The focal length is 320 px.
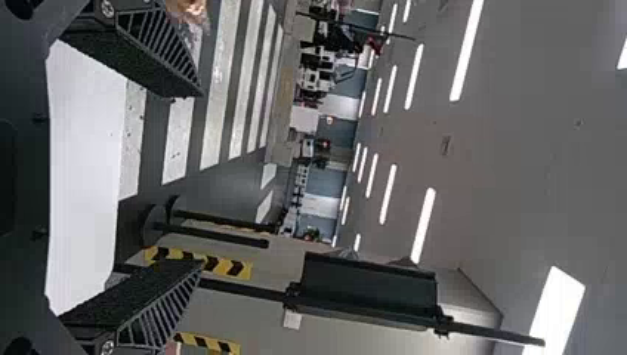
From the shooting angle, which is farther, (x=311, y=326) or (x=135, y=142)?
(x=311, y=326)

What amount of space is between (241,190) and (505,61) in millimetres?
3901

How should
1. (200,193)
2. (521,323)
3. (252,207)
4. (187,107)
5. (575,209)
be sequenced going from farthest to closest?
(252,207), (200,193), (187,107), (521,323), (575,209)

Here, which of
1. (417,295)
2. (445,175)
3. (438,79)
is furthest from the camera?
(438,79)

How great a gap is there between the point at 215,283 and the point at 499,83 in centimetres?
302.8

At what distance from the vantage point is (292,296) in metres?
1.565

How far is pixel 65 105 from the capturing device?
1.622 feet

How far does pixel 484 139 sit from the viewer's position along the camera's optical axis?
3151 mm

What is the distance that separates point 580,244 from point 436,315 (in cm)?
96.3

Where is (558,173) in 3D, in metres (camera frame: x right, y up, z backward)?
(1.574, 0.015, -2.092)

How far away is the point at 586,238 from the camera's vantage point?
70.29 inches

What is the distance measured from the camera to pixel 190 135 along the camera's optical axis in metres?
2.801

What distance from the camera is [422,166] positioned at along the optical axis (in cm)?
486.4

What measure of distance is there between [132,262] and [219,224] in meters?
0.776

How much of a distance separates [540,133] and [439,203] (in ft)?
5.622

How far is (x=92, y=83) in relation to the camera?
541 mm

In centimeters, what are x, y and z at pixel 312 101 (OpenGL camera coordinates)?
(-18.5, 236.8, -1016.9)

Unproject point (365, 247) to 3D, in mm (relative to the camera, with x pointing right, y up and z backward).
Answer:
(1149, -1739, -7798)

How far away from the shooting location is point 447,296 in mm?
2492

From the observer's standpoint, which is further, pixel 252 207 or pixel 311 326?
pixel 252 207

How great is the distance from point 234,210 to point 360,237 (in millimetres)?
4697

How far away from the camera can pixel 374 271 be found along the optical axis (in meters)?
1.684

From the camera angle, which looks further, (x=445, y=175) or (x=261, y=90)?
(x=261, y=90)
